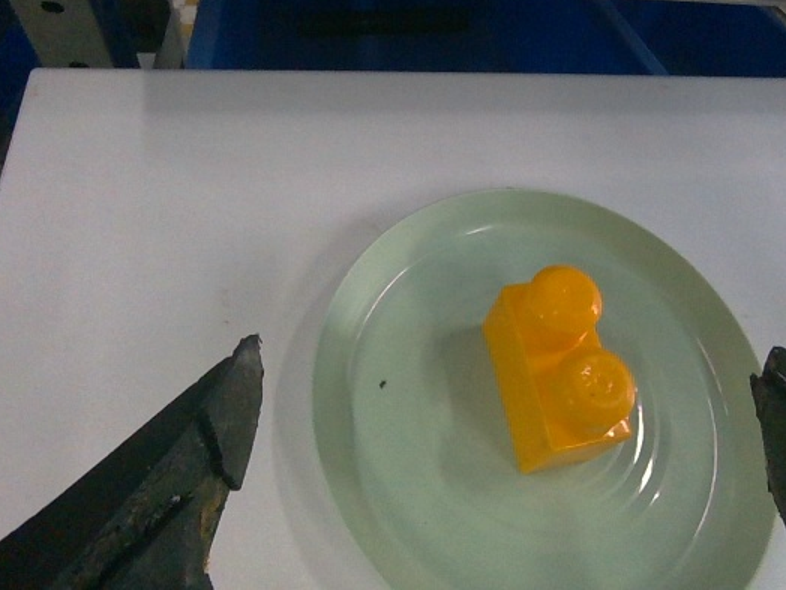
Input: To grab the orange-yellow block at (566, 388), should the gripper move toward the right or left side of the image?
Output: right
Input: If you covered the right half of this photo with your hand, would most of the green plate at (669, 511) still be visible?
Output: no
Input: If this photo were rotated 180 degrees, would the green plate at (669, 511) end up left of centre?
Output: yes
